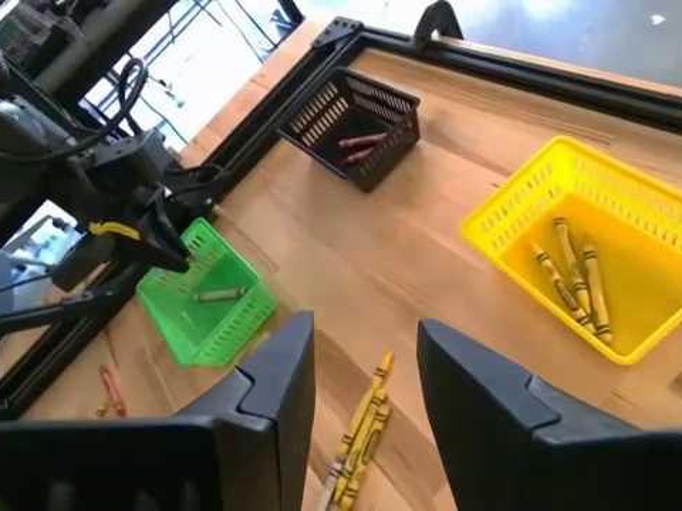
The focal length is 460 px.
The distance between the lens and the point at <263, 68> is 30 inches.
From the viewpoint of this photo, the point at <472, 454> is 3 inches away.
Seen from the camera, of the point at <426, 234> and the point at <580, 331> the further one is the point at <426, 234>.
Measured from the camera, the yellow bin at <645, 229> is 13 inches away.
